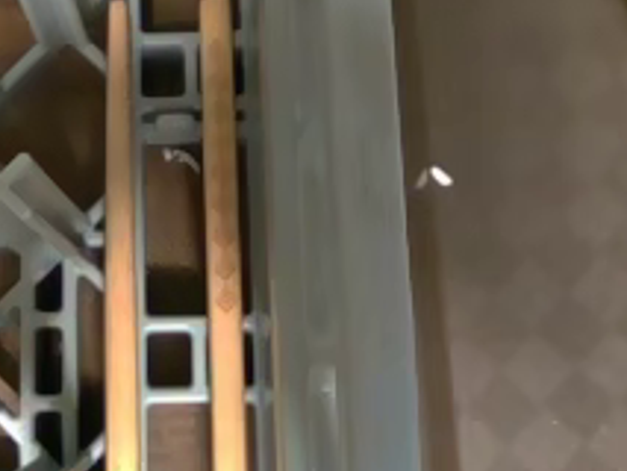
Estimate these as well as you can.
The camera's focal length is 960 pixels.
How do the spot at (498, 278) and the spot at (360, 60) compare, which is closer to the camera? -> the spot at (360, 60)
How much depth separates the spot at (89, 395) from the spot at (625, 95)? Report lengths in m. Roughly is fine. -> roughly 0.04 metres
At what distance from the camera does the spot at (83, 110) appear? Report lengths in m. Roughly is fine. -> roughly 0.23 metres
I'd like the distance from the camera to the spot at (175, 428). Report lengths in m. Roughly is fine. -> roughly 0.22 metres
